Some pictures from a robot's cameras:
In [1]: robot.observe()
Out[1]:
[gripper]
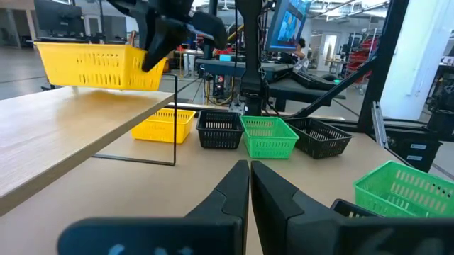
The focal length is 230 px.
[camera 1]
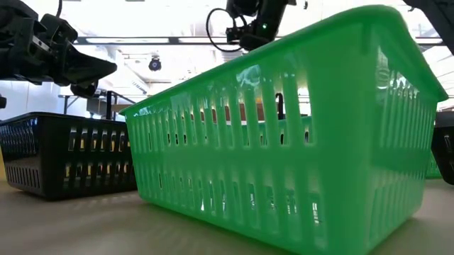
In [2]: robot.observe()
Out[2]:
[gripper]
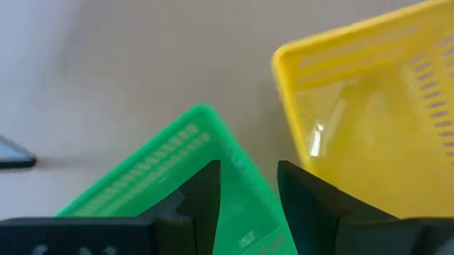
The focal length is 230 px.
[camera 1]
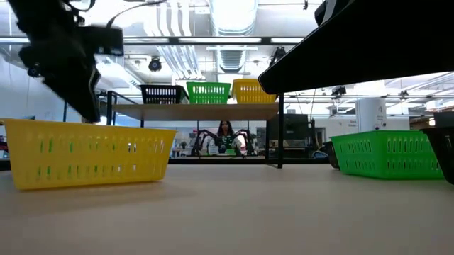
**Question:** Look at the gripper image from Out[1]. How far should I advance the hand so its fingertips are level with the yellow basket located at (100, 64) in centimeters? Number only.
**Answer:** 24.4

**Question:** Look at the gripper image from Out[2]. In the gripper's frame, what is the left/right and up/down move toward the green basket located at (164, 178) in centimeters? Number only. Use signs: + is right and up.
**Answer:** [-6.5, -4.9]

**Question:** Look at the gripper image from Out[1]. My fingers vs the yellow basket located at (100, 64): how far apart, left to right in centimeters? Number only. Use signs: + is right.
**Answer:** -19.7

